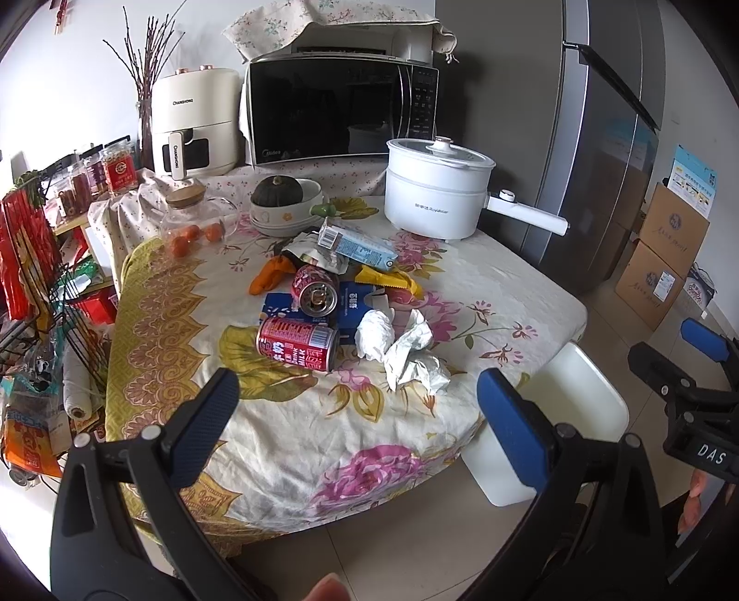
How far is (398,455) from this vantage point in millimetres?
250

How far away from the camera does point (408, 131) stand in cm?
61.4

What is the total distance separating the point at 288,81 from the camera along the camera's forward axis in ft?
1.501

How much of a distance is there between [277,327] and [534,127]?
69.4 centimetres

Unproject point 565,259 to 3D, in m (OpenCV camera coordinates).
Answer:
(0.592, -0.091, 0.645)

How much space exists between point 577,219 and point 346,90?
64.4cm

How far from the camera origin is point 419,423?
27.0cm

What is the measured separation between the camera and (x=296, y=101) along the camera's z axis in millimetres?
494

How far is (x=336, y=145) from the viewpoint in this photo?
0.595 m

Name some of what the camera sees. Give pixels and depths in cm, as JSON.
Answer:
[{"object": "floral cloth", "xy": [287, 430], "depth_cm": 25.9}, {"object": "milk carton", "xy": [356, 245], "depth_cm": 40.9}]

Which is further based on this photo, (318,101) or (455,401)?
(318,101)

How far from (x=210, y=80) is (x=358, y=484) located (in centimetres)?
79.1

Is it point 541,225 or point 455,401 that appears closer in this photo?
point 455,401

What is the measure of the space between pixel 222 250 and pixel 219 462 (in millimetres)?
401

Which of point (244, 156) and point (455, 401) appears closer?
point (455, 401)

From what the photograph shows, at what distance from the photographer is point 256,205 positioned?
0.503 meters

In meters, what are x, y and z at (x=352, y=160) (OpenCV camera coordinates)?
(-0.012, -0.329, 0.664)

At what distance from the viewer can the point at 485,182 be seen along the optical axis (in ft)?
1.631
